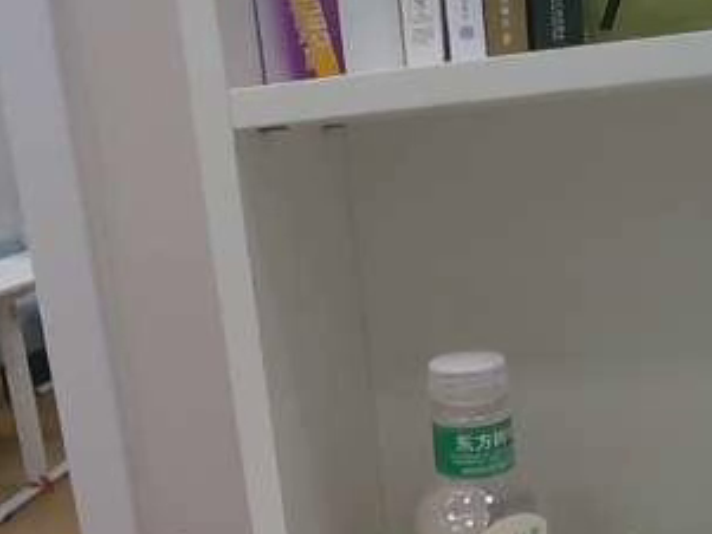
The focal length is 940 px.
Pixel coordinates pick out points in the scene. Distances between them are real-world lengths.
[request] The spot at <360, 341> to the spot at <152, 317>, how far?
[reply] 0.176 m.
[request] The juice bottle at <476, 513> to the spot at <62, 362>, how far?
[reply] 0.418 m.
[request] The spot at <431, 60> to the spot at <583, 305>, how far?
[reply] 0.258 m.
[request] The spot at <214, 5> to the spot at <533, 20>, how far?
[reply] 0.150 m.
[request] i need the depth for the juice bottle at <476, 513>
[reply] 0.453 m.
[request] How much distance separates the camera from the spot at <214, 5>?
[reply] 0.429 m.
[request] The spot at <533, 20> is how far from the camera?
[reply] 0.454 m.
